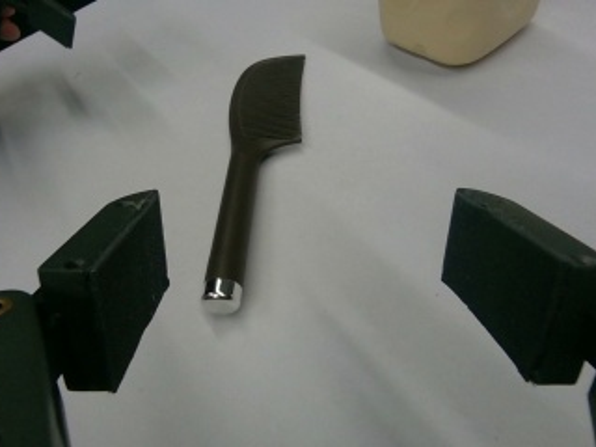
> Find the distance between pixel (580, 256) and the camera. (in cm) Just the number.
7.3
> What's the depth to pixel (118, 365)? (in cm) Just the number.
7.5
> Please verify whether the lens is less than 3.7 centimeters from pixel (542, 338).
No.
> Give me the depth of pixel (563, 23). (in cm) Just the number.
28.1
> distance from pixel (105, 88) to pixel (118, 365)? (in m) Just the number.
0.346
